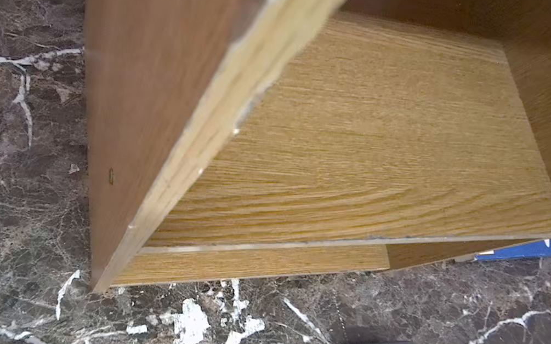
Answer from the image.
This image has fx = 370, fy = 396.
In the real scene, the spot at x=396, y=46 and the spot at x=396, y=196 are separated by 108 millimeters, point to point.
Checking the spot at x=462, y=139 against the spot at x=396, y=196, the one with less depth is the spot at x=396, y=196.
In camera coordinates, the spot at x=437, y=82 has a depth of 307 millimeters.
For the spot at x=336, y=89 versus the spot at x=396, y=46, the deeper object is the spot at x=396, y=46.
